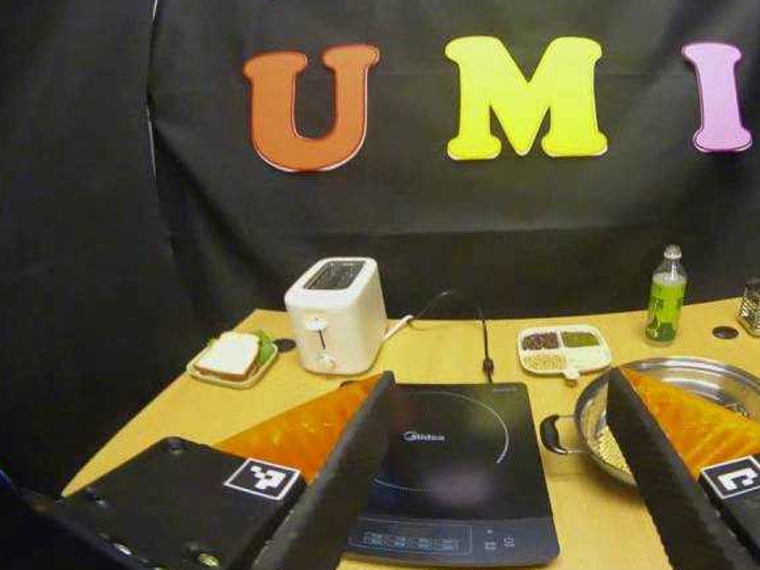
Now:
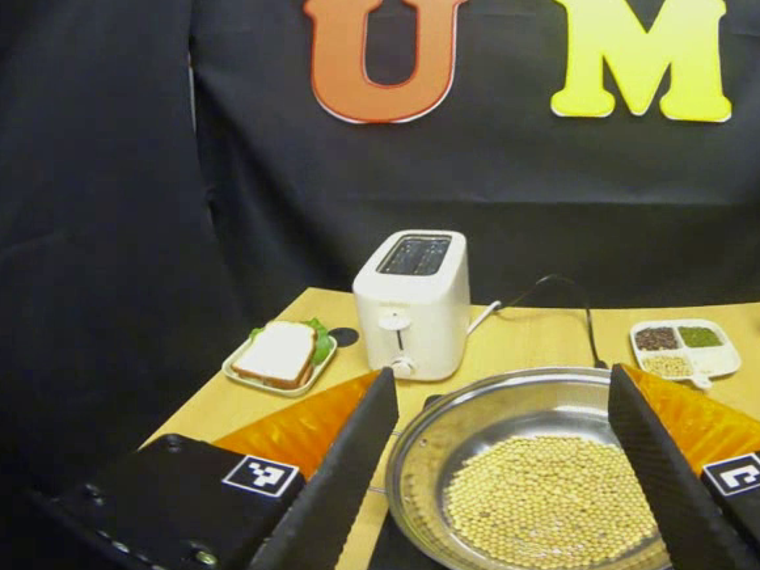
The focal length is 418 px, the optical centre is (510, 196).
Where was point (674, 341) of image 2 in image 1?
[555, 343]
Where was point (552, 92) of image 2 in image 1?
[448, 139]
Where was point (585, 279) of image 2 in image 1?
[479, 294]
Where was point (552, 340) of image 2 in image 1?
[453, 344]
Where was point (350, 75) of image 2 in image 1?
[282, 130]
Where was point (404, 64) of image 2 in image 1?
[326, 120]
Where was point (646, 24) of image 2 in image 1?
[528, 74]
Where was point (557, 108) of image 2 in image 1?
[452, 153]
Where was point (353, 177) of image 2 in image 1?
[287, 214]
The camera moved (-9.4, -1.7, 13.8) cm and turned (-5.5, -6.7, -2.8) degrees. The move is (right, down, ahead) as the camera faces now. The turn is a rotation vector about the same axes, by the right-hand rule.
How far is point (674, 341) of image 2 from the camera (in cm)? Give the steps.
Same point in image 1: (555, 343)
Lens distortion: too large to triangulate
Estimated depth ≈ 56.0 cm
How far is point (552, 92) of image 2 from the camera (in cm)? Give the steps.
Same point in image 1: (448, 139)
Lens distortion: too large to triangulate
Estimated depth ≈ 68.7 cm
